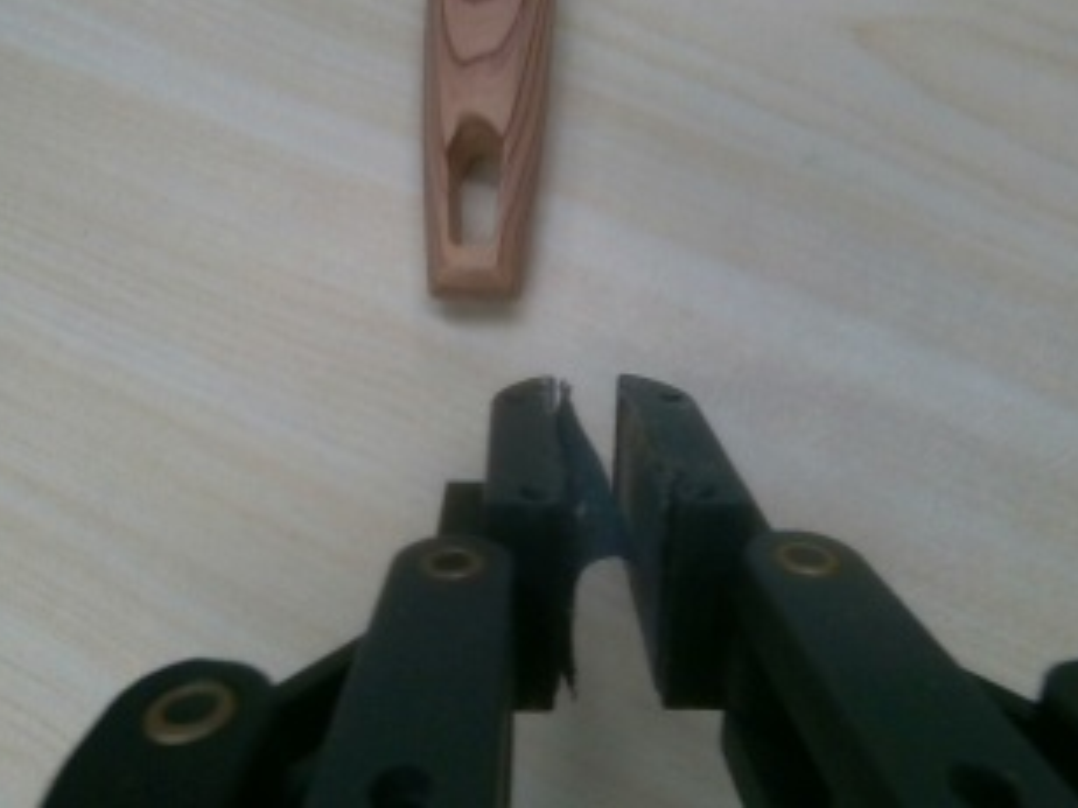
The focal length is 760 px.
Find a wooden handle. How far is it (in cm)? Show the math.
Pixel: (488, 15)
Edge pixels: (423, 130), (539, 134)
Apparent span = √((539 - 423)² + (134 - 130)²) = 116 px
Physical span ≈ 2.1 cm
Depth = focal length × physical span / apparent span = 760 × 2.1 / 116 = 13.8 cm
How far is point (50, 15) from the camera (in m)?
0.164
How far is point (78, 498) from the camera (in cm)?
14.1
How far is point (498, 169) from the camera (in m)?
0.145
